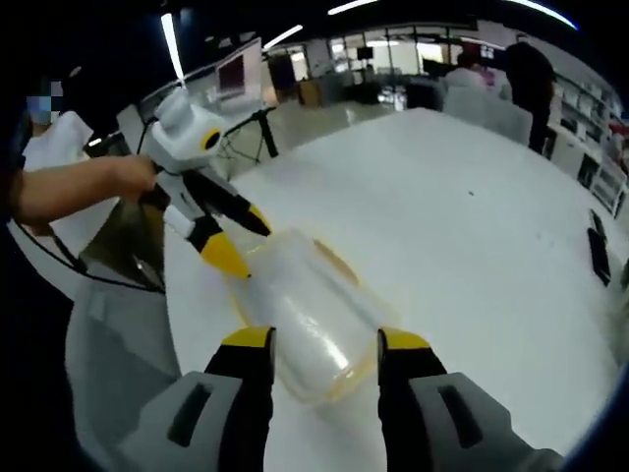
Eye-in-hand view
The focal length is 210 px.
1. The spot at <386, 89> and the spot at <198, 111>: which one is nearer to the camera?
Looks like the spot at <198, 111>.
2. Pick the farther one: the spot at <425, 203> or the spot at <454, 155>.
I think the spot at <454, 155>.
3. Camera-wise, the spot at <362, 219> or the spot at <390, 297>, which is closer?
The spot at <390, 297> is the nearer one.
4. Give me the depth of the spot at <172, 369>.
I'd estimate 20.6 centimeters.
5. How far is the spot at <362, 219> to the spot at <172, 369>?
About 39.2 centimeters, straight-line.
